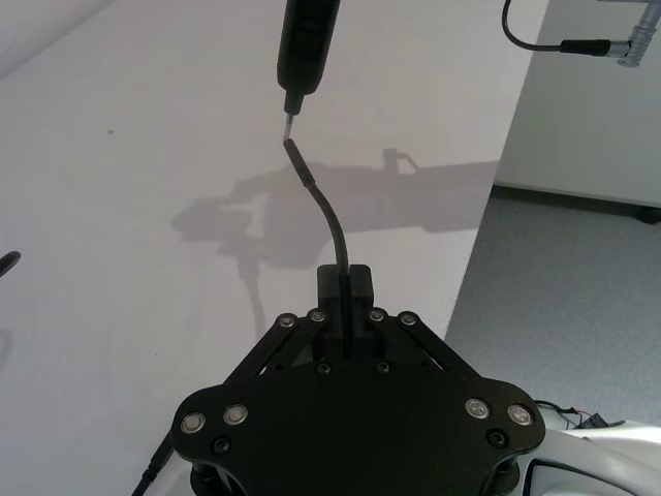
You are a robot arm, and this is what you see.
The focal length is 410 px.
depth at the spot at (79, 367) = 28.6 centimeters
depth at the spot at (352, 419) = 9.8 centimeters
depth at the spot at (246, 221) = 32.9 centimeters
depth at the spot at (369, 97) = 40.7 centimeters
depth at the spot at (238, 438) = 9.5 centimeters
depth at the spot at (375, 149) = 36.5 centimeters
